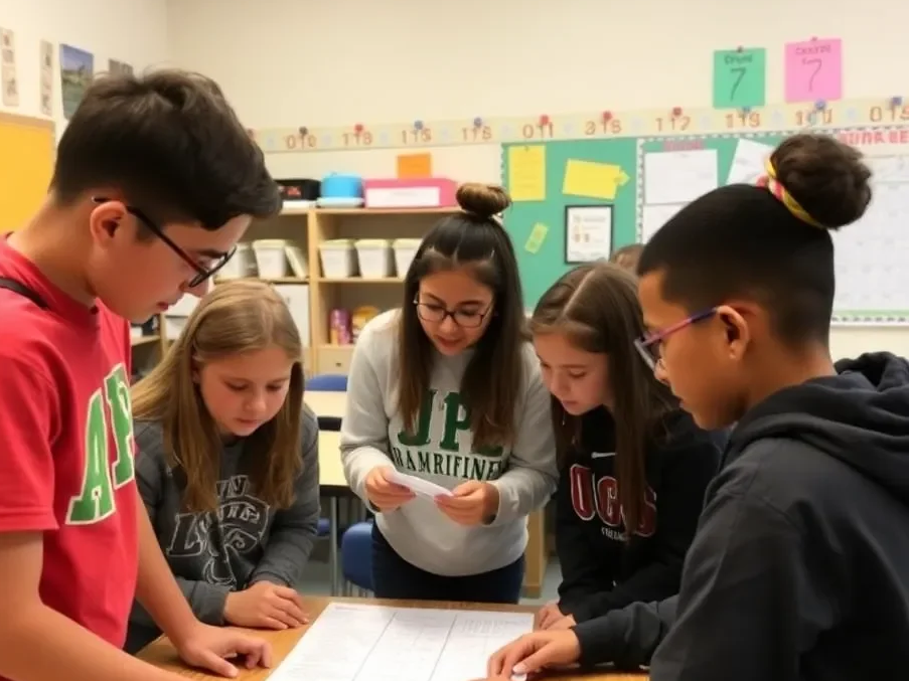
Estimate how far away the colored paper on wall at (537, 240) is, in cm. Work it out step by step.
Edges: (543, 223), (529, 253)
Physical span ≈ 16.3 cm
Span in pixels = √((543 - 529)² + (253 - 223)²) = 33 px
Focal length ≈ 1010 px
Depth = focal length × physical span / span in pixels = 1010 × 16.3 / 33 = 498.9 cm
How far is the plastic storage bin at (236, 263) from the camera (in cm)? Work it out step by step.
Edges: (216, 275), (256, 275)
Physical span ≈ 20.3 cm
Span in pixels = 256 - 216 = 40 px
Depth = focal length × physical span / span in pixels = 1010 × 20.3 / 40 = 512.6 cm
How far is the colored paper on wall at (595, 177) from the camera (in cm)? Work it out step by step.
Edges: (564, 172), (628, 181)
Physical span ≈ 31.3 cm
Span in pixels = √((628 - 564)² + (181 - 172)²) = 65 px
Depth = focal length × physical span / span in pixels = 1010 × 31.3 / 65 = 486.4 cm
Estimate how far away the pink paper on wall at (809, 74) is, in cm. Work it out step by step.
Edges: (813, 38), (813, 103)
Physical span ≈ 29.3 cm
Span in pixels = 103 - 38 = 65 px
Depth = focal length × physical span / span in pixels = 1010 × 29.3 / 65 = 455.3 cm
